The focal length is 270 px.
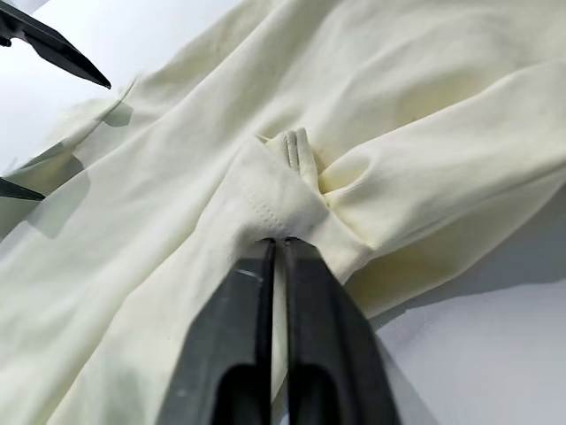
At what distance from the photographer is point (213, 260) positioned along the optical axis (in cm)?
9.9

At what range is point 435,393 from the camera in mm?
83

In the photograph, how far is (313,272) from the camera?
7.7cm

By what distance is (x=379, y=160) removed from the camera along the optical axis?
0.087 metres

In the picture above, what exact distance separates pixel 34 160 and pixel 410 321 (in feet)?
0.850

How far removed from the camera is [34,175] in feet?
0.640

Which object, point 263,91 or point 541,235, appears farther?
point 263,91

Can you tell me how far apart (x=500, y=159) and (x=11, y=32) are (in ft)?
1.027

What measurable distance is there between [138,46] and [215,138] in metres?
0.223

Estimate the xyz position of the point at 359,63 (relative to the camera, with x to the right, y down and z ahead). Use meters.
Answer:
(0.035, -0.074, 0.121)

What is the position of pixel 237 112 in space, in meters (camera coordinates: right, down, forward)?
(-0.025, -0.064, 0.151)

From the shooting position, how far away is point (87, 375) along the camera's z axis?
104mm

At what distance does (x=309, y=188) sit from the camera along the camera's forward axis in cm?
9.4

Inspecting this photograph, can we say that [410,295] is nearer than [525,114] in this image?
No

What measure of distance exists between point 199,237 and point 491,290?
0.107 meters

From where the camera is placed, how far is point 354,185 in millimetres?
90

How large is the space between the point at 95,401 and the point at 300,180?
112 millimetres

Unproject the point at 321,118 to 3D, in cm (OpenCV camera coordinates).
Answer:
(1.7, -4.8, 11.9)

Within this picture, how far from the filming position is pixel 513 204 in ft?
0.254

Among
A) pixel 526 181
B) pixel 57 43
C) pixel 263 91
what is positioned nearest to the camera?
pixel 526 181

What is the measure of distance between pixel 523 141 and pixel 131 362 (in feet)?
0.465

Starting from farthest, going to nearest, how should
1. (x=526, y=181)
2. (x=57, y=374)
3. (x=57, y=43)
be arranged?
(x=57, y=43) → (x=57, y=374) → (x=526, y=181)
